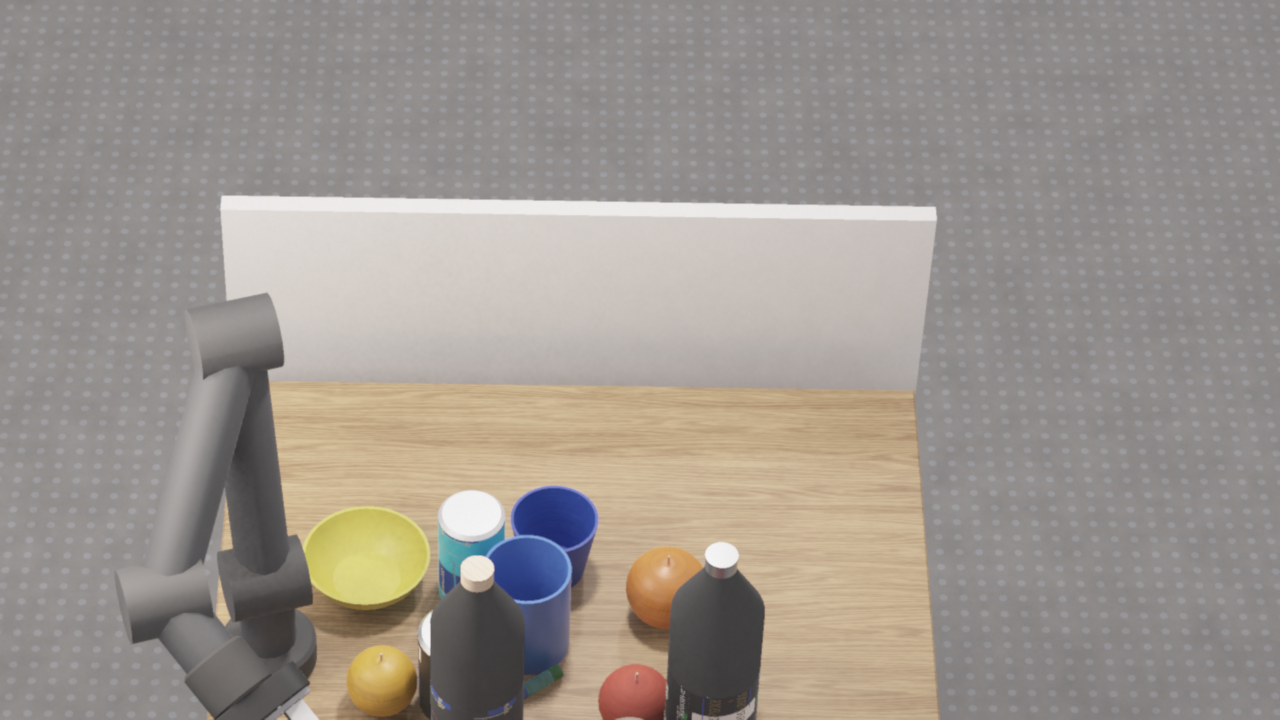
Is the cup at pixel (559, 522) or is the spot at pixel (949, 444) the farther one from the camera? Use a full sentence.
Measured from the camera, the farther of the cup at pixel (559, 522) and the spot at pixel (949, 444) is the spot at pixel (949, 444).

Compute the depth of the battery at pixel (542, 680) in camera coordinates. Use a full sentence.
Measured from the camera, the battery at pixel (542, 680) is 12.5 ft away.

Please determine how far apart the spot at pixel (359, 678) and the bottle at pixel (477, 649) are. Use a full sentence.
In the real scene, the spot at pixel (359, 678) and the bottle at pixel (477, 649) are separated by 0.8 ft, point to point.

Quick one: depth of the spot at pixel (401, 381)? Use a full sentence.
Measured from the camera, the spot at pixel (401, 381) is 13.7 ft away.

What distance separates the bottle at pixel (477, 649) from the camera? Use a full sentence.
The distance between the camera and the bottle at pixel (477, 649) comes out to 11.6 ft.

